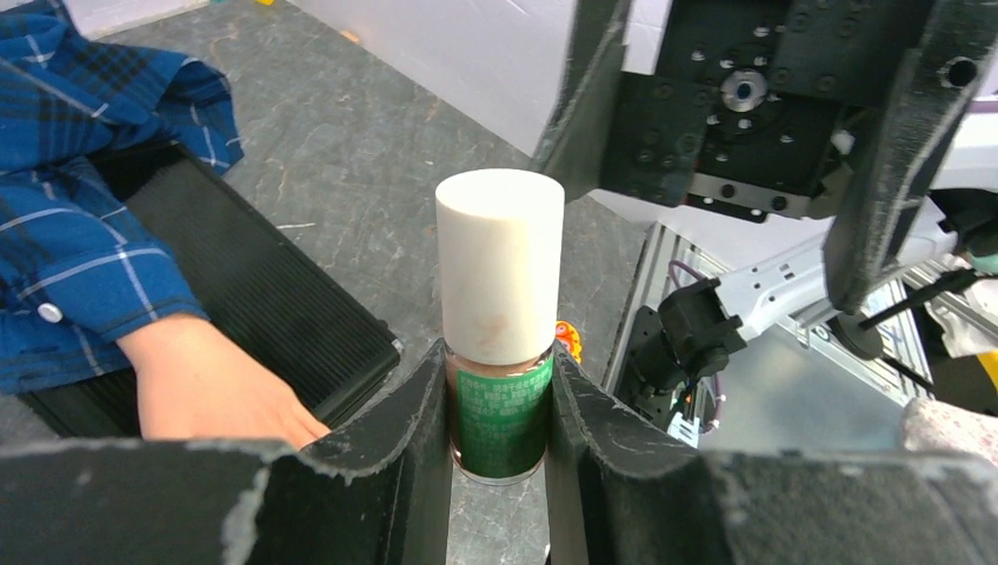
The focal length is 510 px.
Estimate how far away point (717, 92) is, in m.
0.196
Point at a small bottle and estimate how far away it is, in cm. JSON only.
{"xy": [500, 205], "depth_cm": 8.3}
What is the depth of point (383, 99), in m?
0.729
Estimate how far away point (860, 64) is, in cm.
17.4
